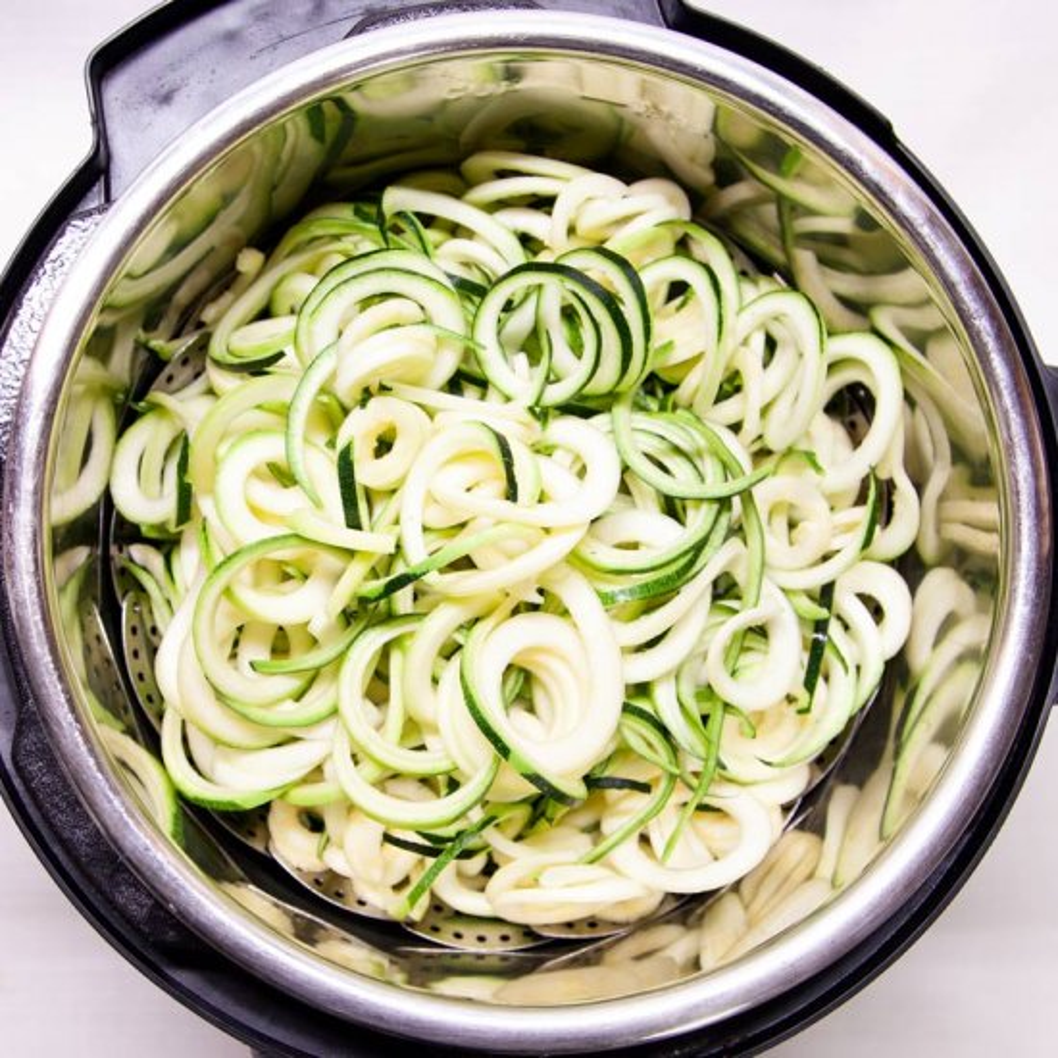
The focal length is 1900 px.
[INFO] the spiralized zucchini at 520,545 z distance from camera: 0.442 m
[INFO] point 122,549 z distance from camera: 0.467 m
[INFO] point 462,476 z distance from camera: 0.445 m
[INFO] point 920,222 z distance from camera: 0.426 m
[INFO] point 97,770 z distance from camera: 0.406 m
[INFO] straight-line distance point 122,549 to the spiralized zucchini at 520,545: 0.101 m
